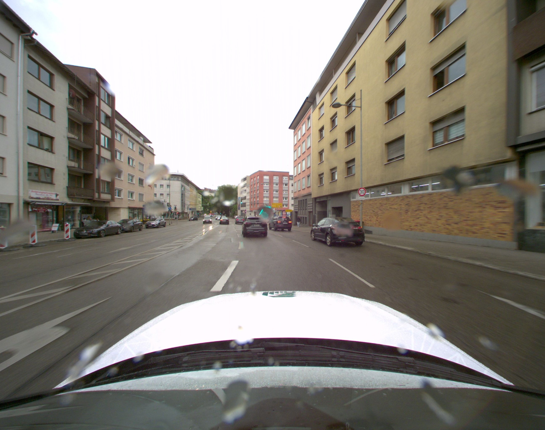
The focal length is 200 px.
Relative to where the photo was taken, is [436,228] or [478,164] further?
[436,228]

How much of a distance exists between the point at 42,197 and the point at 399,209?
28.9m

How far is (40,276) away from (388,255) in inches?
423

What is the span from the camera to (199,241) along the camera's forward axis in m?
12.9

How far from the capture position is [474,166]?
29.1ft

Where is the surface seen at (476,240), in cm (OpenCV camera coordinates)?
(870, 117, 886)

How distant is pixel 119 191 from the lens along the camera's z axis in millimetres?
31377

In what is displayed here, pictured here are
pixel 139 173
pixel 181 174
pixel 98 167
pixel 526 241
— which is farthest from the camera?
pixel 181 174

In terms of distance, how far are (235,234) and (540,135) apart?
54.5ft

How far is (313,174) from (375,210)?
42.2 ft

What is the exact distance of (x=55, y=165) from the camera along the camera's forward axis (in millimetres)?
19351

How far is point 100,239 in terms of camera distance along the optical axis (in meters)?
15.3

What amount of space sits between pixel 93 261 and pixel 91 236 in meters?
12.9

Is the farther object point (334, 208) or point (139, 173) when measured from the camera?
point (139, 173)

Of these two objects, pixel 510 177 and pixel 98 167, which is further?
pixel 98 167

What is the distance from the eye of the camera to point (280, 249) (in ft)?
30.9

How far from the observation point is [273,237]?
48.3 feet

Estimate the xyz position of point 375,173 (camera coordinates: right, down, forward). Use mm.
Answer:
(7163, -2853, 14754)

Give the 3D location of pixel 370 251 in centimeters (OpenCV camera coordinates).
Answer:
(389, 155, 843)

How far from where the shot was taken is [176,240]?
1354 centimetres

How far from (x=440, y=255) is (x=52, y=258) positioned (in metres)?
14.8

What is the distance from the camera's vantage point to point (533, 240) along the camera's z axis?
7110 millimetres

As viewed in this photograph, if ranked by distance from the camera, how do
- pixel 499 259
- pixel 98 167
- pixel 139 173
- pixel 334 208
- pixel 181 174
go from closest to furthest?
pixel 499 259 < pixel 334 208 < pixel 98 167 < pixel 139 173 < pixel 181 174
